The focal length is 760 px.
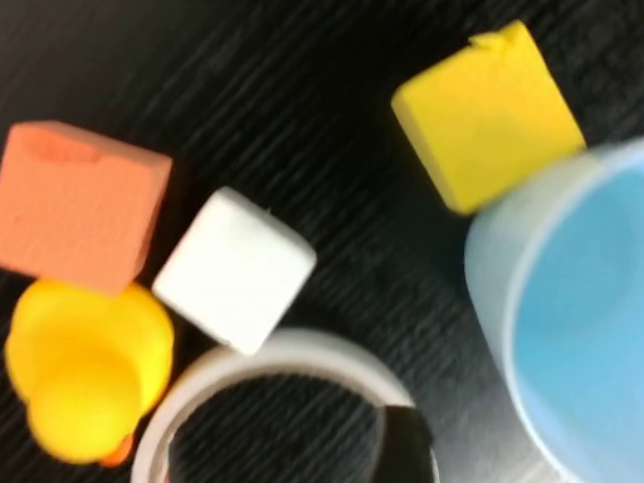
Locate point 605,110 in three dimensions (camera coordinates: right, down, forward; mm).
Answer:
(91, -42, 248)

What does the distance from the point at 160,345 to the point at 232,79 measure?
85 millimetres

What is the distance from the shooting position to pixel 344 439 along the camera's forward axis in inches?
3.91

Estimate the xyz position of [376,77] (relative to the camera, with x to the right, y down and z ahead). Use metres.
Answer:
(0.017, -0.052, 0.244)

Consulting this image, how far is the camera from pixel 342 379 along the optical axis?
233 mm

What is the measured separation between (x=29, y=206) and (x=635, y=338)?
0.600 feet

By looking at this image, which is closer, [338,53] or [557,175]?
[557,175]

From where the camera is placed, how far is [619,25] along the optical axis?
9.72 inches

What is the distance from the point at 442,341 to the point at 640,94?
0.101 meters

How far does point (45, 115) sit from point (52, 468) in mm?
113

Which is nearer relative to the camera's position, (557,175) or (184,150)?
(557,175)

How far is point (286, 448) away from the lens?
251mm

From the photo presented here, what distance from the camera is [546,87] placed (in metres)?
0.212

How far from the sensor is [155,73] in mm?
241

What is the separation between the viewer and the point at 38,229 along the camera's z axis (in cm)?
20.6

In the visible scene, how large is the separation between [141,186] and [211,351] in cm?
6.4

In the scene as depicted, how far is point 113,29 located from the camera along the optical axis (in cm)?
24.0

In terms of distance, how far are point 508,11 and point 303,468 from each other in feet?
0.631

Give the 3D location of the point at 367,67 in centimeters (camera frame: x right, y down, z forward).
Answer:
(1.4, -5.5, 24.4)

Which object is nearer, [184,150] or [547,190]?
[547,190]

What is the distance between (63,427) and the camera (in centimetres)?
20.6
